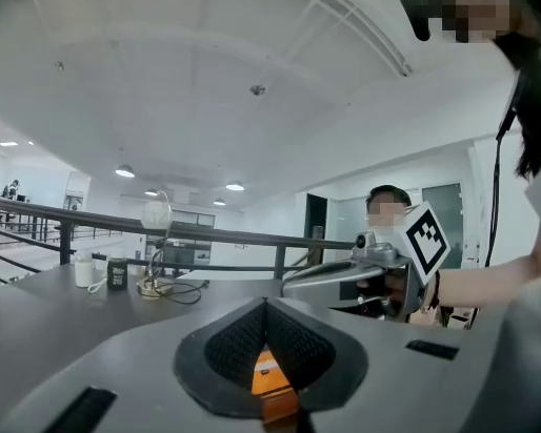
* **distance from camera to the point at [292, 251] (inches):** 110
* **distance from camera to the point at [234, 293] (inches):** 25
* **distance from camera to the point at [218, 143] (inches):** 145
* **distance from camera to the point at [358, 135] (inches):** 90
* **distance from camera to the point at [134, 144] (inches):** 128
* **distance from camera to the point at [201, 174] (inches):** 197
